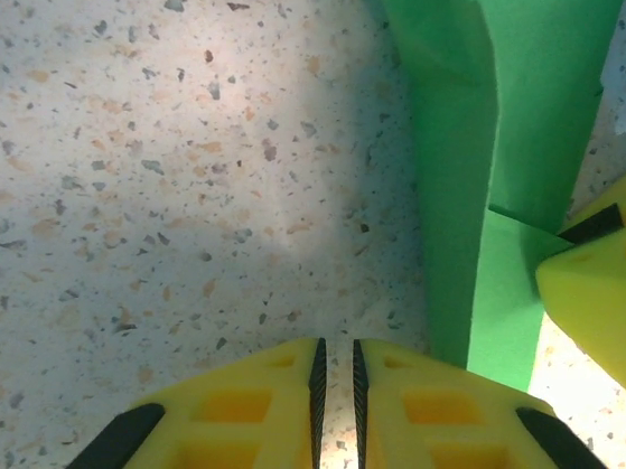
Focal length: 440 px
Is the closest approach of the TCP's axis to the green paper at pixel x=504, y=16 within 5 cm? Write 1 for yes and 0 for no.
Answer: 0
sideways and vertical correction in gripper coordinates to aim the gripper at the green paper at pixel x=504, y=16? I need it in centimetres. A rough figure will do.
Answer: 4 cm right, then 6 cm up
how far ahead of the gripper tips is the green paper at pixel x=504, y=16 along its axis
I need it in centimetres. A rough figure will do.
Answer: 5 cm
